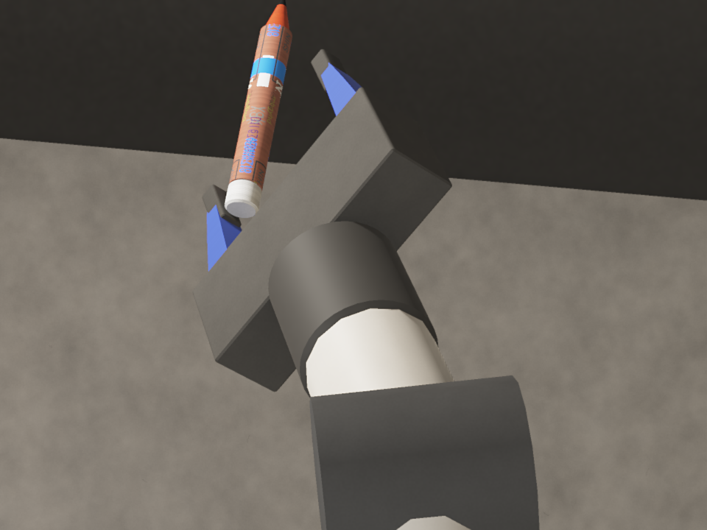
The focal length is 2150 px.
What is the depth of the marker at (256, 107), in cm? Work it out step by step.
True size ≈ 1.4 cm
Edge pixels: (245, 105), (277, 111)
Size in the image = √((277 - 245)² + (111 - 105)²) = 33 px
Distance = focal length × true size / size in the image = 2150 × 1.4 / 33 = 91.2 cm
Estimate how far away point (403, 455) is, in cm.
71.5
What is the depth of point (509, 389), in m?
0.73
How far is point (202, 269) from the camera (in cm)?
200.5
